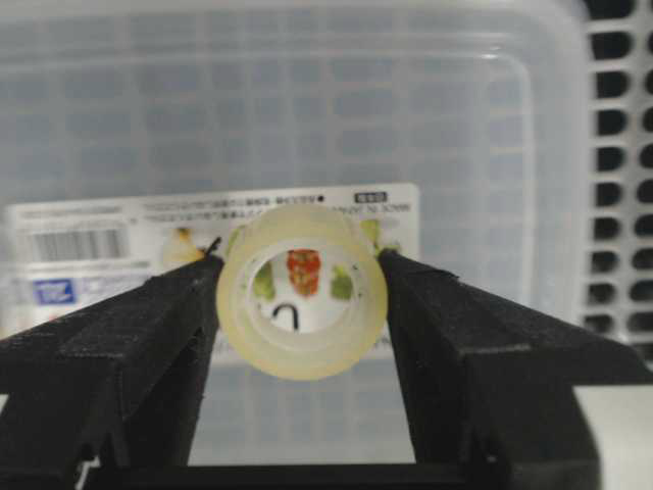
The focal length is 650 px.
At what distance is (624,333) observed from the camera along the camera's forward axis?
27.6 centimetres

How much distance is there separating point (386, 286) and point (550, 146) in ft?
0.21

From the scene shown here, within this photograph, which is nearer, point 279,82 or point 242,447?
point 279,82

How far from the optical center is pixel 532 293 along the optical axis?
189 mm

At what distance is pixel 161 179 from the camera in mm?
180

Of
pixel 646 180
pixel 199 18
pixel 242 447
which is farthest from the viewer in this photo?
pixel 646 180

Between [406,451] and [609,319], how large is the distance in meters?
0.13

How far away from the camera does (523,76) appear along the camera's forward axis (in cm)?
17.1

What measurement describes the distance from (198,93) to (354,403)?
0.10 metres

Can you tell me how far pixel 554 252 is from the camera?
0.18 m

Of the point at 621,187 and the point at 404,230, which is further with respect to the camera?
the point at 621,187

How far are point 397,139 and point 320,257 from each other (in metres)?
0.04

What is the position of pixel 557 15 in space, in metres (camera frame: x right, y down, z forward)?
(0.062, -0.058, 0.165)

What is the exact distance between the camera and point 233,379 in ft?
0.65

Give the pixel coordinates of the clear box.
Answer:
[305, 124]

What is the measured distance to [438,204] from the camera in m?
0.18

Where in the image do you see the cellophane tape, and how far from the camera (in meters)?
(301, 293), 0.189 meters

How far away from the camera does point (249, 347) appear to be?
0.16m

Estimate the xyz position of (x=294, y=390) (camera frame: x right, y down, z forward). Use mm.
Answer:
(-6, 46, 199)
